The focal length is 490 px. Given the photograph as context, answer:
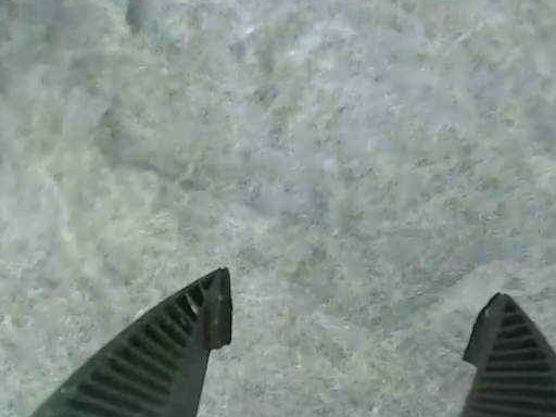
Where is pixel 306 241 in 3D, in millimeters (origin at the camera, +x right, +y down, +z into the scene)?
(11, 12, 183)

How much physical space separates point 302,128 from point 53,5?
9.4 centimetres

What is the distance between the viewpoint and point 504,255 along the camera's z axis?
0.189 m

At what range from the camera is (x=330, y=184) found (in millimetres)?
181

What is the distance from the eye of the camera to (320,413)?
0.630ft

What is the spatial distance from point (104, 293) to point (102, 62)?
82mm

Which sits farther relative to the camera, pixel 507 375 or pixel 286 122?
pixel 286 122

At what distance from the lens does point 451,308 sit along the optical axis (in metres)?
0.191

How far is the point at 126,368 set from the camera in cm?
9.4

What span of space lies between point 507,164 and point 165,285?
0.135 m

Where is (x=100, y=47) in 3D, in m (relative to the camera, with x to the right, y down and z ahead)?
(-0.061, -0.055, 0.168)

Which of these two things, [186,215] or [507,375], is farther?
[186,215]

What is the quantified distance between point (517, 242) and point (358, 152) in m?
0.071

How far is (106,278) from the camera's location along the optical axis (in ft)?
0.587

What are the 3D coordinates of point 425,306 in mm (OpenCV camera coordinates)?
(57, 38, 190)

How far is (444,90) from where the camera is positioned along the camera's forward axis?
17.9cm

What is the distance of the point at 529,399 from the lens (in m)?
0.087

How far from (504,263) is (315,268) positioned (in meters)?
0.073

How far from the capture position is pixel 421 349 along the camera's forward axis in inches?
7.56

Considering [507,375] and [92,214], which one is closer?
[507,375]
